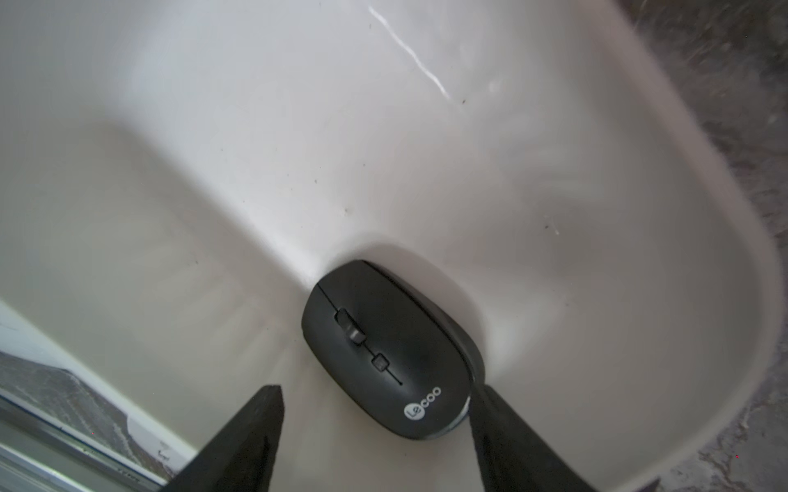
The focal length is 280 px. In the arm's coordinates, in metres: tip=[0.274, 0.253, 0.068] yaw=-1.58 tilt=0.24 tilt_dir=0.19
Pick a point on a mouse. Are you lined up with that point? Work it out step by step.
Mouse: pixel (384, 353)
Going straight down, the gripper lands at: (383, 343)
Error right in the picture ≈ 0.001 m
Error up in the picture ≈ -0.005 m
Picture right, in the arm's axes = (cos(yaw), sin(yaw)) = (cos(-1.58), sin(-1.58)) = (-0.009, -1.000)
Picture up, in the arm's axes = (-sin(yaw), cos(yaw)) = (1.000, -0.009)
Move = error right · picture right + error up · picture up = 0.001 · (-0.009, -1.000) + (-0.005) · (1.000, -0.009) = (-0.005, -0.001) m
Target = tip + move = (0.274, 0.253) + (-0.005, -0.001) = (0.269, 0.252) m
Length of the move = √((-0.005)² + (-0.001)²) = 0.005 m
Lined up (within 0.02 m)? 0.005 < 0.02, so yes
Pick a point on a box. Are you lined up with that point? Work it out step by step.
Box: pixel (214, 127)
Going straight down, the gripper lands at: (383, 343)
Error right in the picture ≈ -0.082 m
Error up in the picture ≈ 0.090 m
Picture right, in the arm's axes = (cos(yaw), sin(yaw)) = (cos(-1.58), sin(-1.58)) = (-0.009, -1.000)
Picture up, in the arm's axes = (-sin(yaw), cos(yaw)) = (1.000, -0.009)
Move = error right · picture right + error up · picture up = -0.082 · (-0.009, -1.000) + 0.090 · (1.000, -0.009) = (0.091, 0.081) m
Target = tip + move = (0.274, 0.253) + (0.091, 0.081) = (0.365, 0.334) m
Length of the move = √(0.091² + 0.081²) = 0.122 m
Lined up (within 0.02 m)? 0.122 ≥ 0.02, so no
